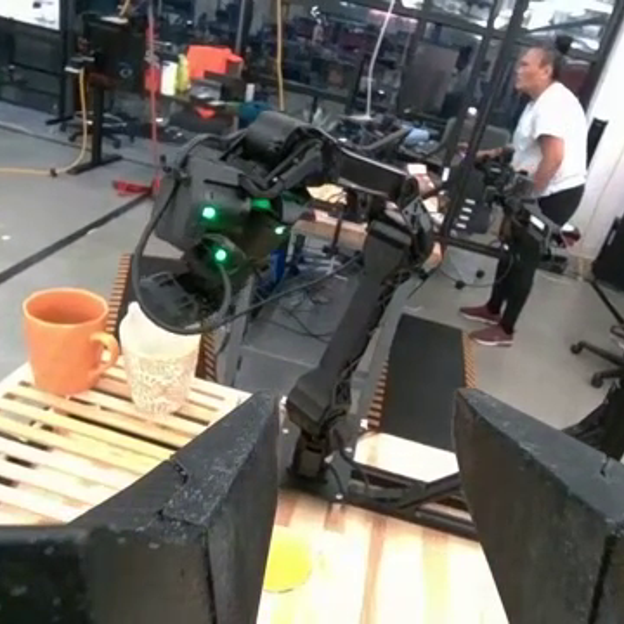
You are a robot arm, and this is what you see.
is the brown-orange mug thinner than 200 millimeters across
yes
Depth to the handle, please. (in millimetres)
633 millimeters
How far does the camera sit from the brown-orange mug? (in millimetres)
610 millimeters
